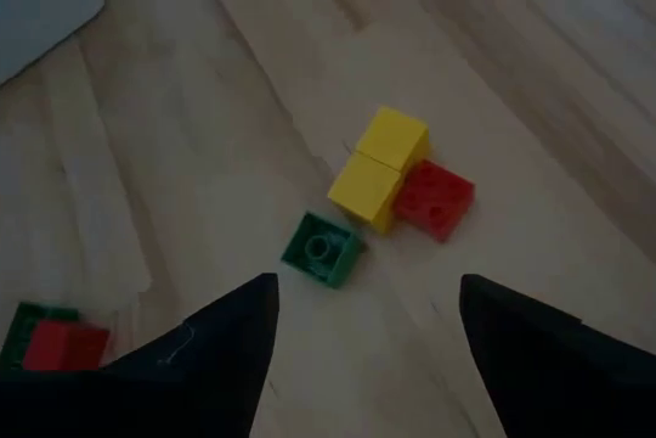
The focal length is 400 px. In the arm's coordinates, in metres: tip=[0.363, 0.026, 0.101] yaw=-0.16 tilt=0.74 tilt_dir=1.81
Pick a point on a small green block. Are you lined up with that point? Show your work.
Small green block: pixel (322, 247)
Where the gripper would land if lowered vertically: (426, 316)
Gap right in the image ≈ -0.052 m
Gap up in the image ≈ 0.037 m
Image right, in the arm's axes = (cos(yaw), sin(yaw)) = (cos(-0.16), sin(-0.16)) = (0.987, -0.159)
Image up, in the arm's axes = (-sin(yaw), cos(yaw)) = (0.159, 0.987)
Move = gap right × image right + gap up × image up = -0.052 × (0.987, -0.159) + 0.037 × (0.159, 0.987) = (-0.045, 0.045) m
Target = tip + move = (0.363, 0.026) + (-0.045, 0.045) = (0.318, 0.071) m
Distance to move = √((-0.045)² + 0.045²) = 0.064 m
Lined up (within 0.02 m)? 0.064 ≥ 0.02, so no
